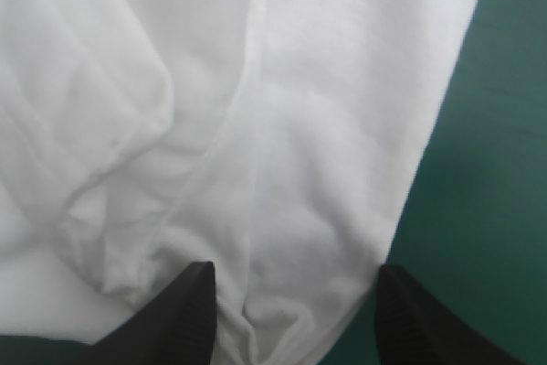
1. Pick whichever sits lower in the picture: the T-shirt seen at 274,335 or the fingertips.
the T-shirt seen at 274,335
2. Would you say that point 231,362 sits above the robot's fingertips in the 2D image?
no
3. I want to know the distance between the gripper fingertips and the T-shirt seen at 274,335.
1.9 centimetres
